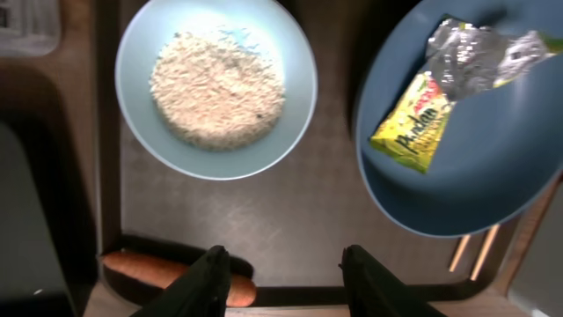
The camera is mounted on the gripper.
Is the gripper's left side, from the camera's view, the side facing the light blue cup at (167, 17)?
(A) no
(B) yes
(B)

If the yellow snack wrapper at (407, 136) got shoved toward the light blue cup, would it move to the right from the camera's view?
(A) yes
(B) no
(B)

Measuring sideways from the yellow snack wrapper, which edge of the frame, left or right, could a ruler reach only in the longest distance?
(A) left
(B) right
(A)

